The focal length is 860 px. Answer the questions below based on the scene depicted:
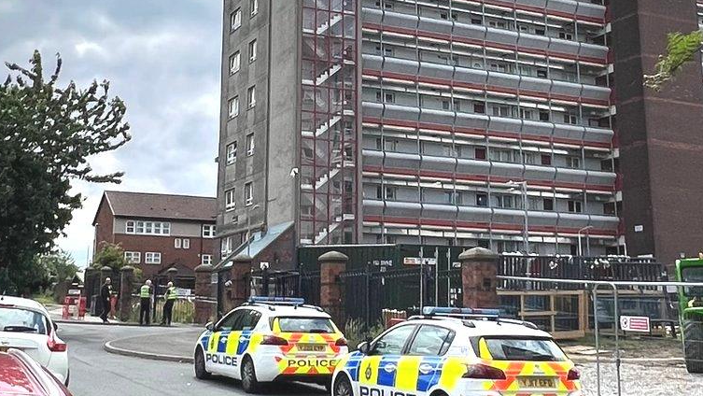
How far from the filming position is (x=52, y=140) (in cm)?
2687

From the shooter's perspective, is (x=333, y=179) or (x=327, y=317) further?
(x=333, y=179)

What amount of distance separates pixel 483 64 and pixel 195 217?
35.6 m

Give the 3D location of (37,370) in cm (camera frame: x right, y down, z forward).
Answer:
(-127, 70, 350)

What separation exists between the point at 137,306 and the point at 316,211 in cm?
1062

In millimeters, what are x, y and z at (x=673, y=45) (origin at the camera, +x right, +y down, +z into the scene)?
(2684, -1273, 7200)

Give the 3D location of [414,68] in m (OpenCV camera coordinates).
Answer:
(3.47, -7.18, 47.82)

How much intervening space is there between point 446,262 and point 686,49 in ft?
59.8

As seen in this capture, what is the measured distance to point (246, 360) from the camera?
14.3 meters

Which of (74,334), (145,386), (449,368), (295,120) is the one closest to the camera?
(449,368)

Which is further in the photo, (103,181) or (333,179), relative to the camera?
(333,179)

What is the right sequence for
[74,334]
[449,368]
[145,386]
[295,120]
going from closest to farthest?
[449,368] < [145,386] < [74,334] < [295,120]

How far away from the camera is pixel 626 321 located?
13.2 m

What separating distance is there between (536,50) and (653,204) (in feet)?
36.9

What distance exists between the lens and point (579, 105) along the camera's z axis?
173ft

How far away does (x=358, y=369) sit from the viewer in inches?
459

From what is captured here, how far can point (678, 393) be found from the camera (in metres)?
14.0

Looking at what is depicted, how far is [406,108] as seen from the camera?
154ft

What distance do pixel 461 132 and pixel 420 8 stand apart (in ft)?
24.9

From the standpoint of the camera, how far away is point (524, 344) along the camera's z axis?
33.3 feet

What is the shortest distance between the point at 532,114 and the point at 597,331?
131 ft

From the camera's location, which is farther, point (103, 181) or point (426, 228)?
point (426, 228)

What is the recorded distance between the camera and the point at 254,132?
48.5m
